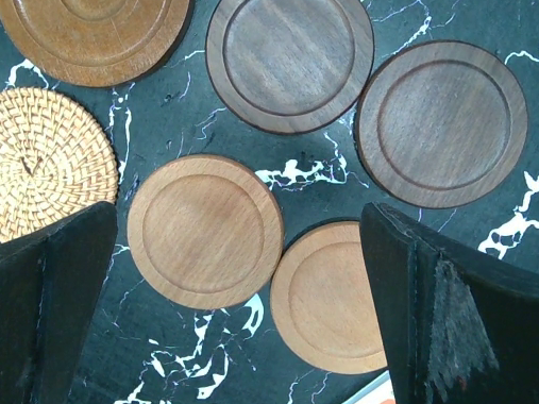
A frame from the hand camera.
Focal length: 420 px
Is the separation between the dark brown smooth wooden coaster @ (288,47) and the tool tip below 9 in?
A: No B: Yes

B

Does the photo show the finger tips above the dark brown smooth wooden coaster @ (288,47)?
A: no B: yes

A

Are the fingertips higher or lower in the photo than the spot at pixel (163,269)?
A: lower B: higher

B

